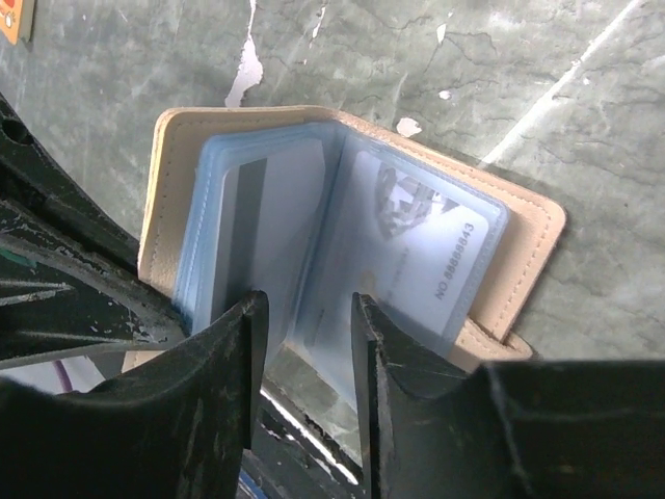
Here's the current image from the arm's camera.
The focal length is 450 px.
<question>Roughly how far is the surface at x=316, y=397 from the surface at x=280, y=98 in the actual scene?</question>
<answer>Somewhere around 127 mm.</answer>
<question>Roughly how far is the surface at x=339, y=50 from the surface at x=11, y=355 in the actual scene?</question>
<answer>Somewhere around 147 mm.</answer>
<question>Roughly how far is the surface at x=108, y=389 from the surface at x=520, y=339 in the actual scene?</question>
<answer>Somewhere around 112 mm.</answer>
